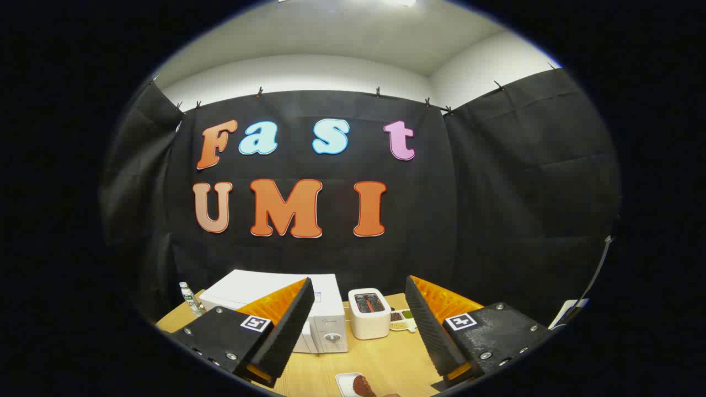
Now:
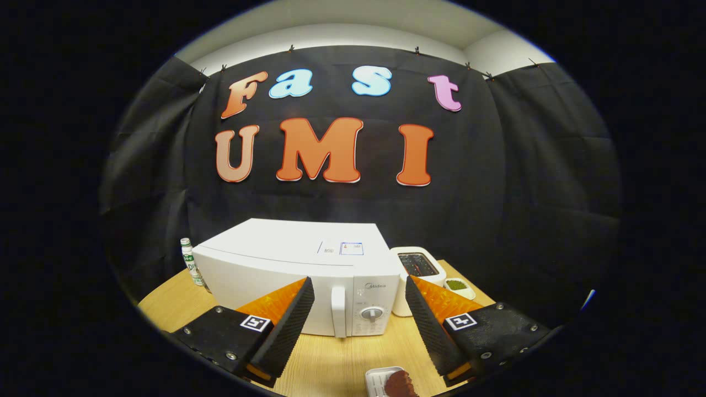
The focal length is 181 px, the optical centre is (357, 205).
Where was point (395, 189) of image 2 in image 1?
[353, 240]
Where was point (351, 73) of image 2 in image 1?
[312, 127]
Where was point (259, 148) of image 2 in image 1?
[233, 205]
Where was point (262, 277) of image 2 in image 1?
hidden
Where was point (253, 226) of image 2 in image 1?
[238, 277]
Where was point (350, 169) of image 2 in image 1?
[313, 227]
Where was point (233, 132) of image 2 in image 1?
[208, 186]
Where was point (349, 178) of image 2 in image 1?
[313, 234]
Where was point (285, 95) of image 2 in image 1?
[253, 151]
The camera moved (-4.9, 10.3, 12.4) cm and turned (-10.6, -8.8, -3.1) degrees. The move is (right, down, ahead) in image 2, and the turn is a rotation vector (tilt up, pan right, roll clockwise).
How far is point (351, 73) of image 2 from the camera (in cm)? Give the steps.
In image 1: (312, 127)
Lens distortion: too large to triangulate
Depth by eye ≈ 58.7 cm
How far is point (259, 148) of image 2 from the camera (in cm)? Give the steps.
In image 1: (233, 205)
Lens distortion: too large to triangulate
Depth by eye ≈ 63.8 cm
